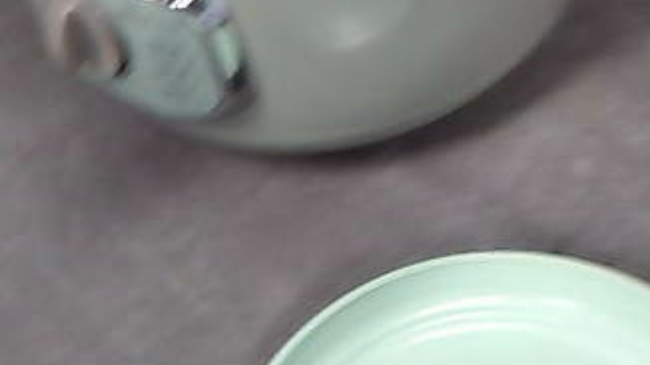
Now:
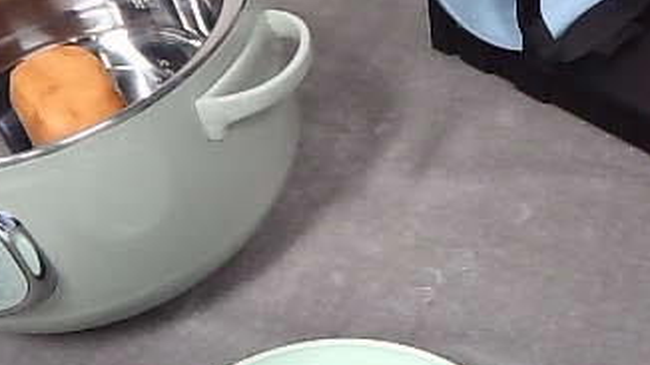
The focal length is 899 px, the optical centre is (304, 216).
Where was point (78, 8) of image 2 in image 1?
out of view
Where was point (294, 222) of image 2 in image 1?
[542, 74]
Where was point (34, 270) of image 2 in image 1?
[229, 78]
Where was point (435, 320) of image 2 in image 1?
out of view
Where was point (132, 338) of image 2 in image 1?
[316, 172]
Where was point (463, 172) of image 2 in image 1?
out of view
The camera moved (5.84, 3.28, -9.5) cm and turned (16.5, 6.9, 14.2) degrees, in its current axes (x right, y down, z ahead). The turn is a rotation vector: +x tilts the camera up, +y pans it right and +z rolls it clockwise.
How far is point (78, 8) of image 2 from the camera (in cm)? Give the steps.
Match in image 1: out of view, so can't triangulate
Estimated depth ≈ 54.1 cm
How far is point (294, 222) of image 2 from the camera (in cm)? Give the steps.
Match in image 1: (542, 74)
Lens distortion: small
With the camera's turn undone = (542, 74) rotated by (-16.5, -6.9, -14.2) degrees = (419, 293)
Parallax in x = 419 - 294 = 125 px
Pixels from centre = 419 - 304 = 115 px
Depth = (focal length * move right - pixels from centre * move ahead) / parallax = (899 * 5.84 - 115 * (-9.5)) / 125 = (5250.16 - (-1092.5)) / 125 = 6342.66 / 125 = 50.7 cm
